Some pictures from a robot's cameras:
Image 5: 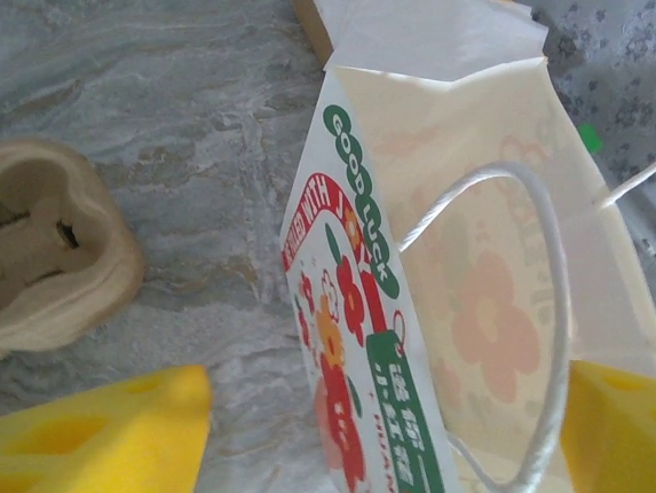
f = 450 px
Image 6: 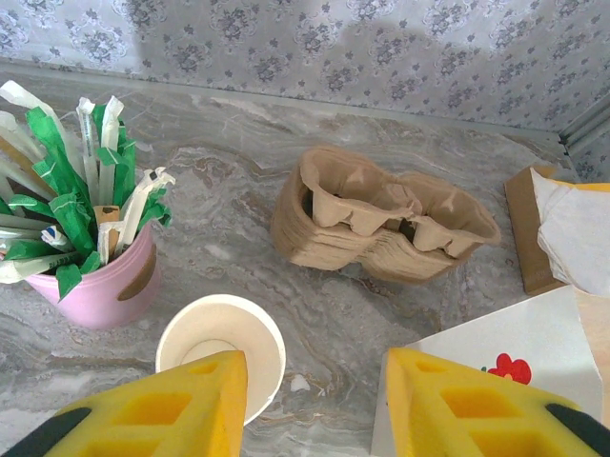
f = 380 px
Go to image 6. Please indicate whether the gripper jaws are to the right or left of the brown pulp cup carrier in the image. left
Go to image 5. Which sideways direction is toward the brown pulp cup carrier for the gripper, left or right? left
